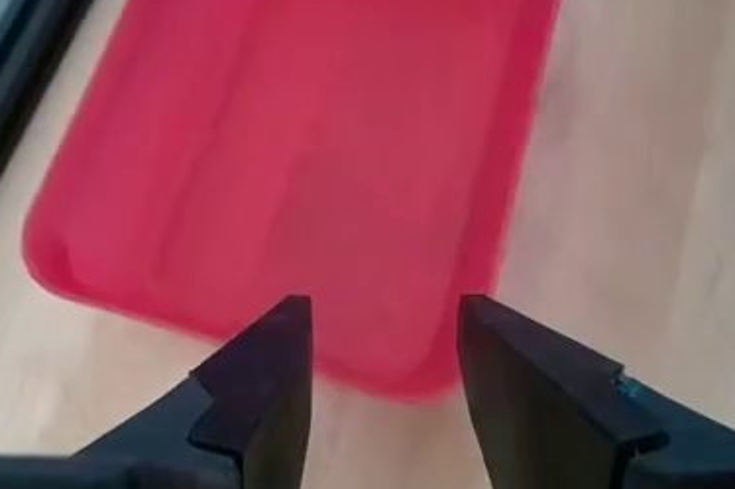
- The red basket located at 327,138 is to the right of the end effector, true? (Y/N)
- N
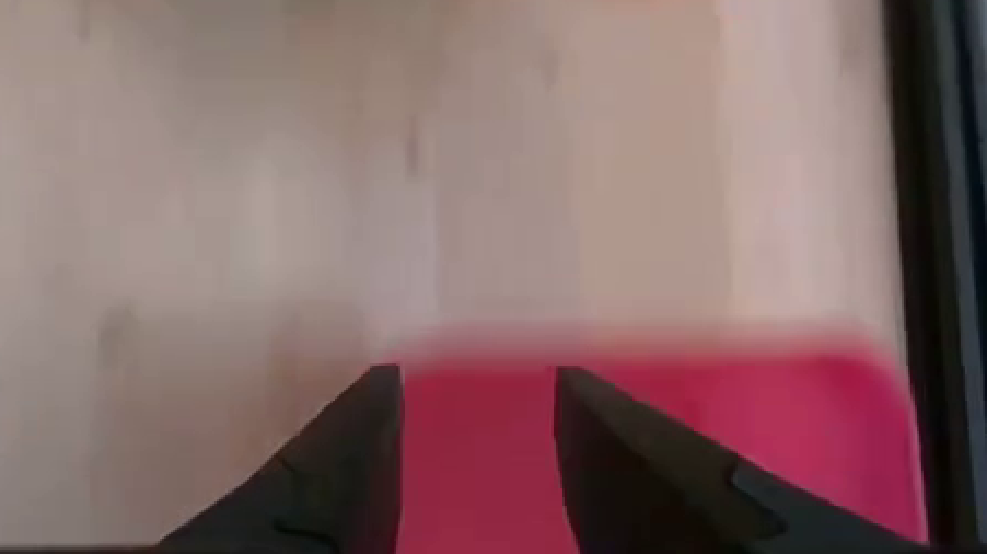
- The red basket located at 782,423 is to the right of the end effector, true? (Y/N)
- Y
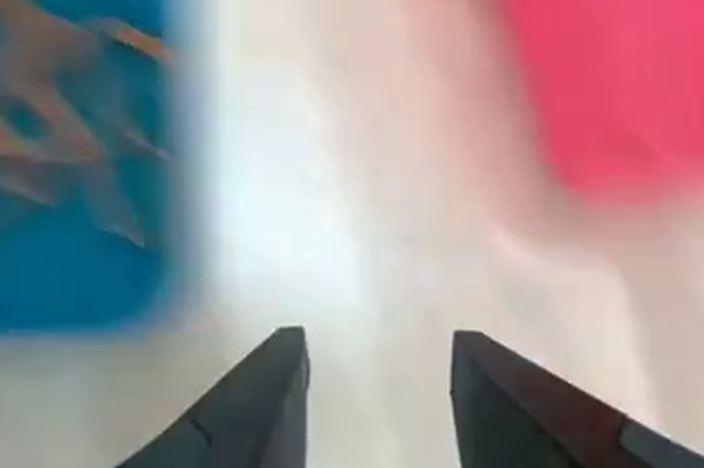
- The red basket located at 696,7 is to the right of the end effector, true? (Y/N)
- Y
